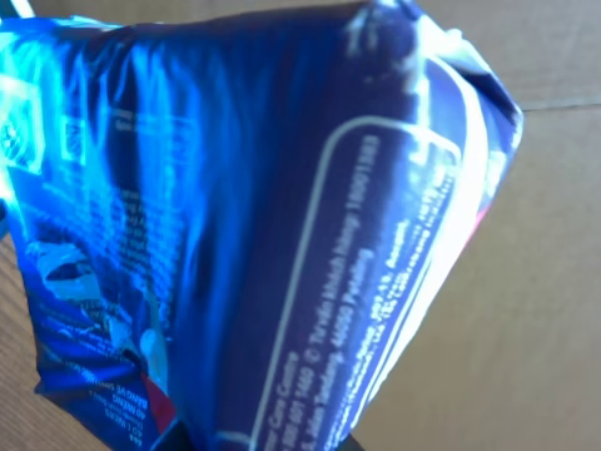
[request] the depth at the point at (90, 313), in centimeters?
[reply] 11.1 centimeters
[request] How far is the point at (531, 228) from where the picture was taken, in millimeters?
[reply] 299 millimeters
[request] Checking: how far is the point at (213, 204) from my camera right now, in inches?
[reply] 3.0 inches
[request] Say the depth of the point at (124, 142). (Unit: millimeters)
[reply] 86 millimeters
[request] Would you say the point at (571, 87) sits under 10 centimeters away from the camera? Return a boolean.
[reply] false
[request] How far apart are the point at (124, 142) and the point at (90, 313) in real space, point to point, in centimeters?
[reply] 5.5 centimeters
